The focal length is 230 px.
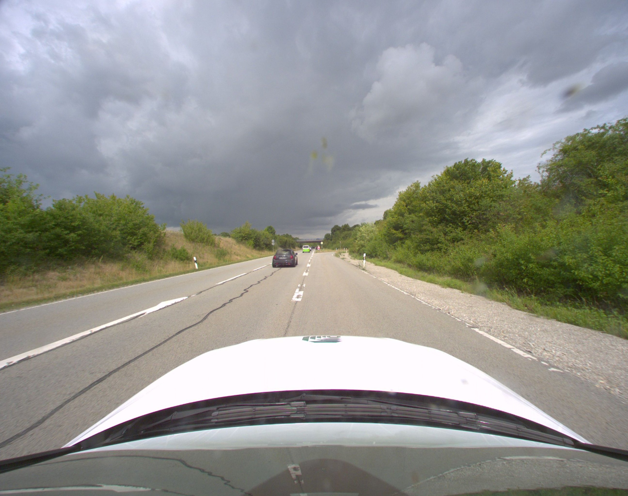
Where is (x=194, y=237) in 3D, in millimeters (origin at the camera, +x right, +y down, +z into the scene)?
(-15535, -1163, 29470)

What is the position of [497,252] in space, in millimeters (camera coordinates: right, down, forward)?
(5933, 187, 7800)

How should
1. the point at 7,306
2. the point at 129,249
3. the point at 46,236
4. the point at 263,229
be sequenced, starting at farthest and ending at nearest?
the point at 263,229 > the point at 129,249 > the point at 46,236 > the point at 7,306

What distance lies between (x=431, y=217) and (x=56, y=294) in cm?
1926

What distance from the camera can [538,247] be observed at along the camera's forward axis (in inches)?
268

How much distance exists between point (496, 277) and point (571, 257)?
118 inches

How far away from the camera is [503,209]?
11469mm

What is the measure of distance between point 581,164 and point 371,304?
1022 cm

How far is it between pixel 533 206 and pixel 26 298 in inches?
774

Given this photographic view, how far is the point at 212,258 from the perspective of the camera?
27838mm

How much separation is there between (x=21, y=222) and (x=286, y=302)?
44.5ft

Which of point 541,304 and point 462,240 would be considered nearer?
point 541,304

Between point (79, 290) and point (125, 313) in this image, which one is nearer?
point (125, 313)

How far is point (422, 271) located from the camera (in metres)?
13.2

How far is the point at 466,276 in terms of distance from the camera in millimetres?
10295

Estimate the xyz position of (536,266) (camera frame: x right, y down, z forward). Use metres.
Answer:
(6.25, 0.55, 6.73)

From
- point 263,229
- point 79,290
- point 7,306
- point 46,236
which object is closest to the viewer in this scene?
point 7,306

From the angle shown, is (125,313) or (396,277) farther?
(396,277)

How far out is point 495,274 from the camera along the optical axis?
8755mm

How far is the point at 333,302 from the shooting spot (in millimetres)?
6118

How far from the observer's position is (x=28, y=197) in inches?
456

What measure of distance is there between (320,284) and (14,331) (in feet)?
24.8

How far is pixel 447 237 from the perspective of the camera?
551 inches
